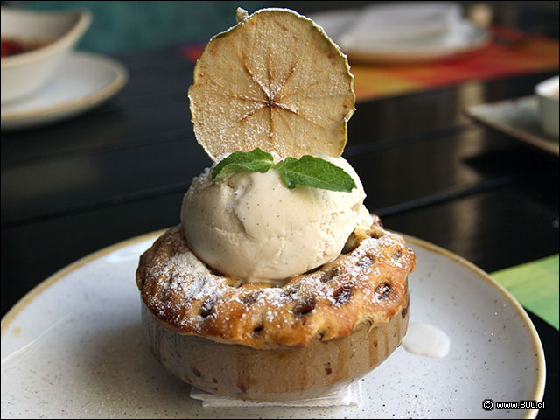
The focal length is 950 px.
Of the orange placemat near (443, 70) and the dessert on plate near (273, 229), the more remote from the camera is the orange placemat.
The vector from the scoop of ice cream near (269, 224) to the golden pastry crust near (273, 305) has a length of 36 millimetres.
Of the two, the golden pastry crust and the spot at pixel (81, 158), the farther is the spot at pixel (81, 158).
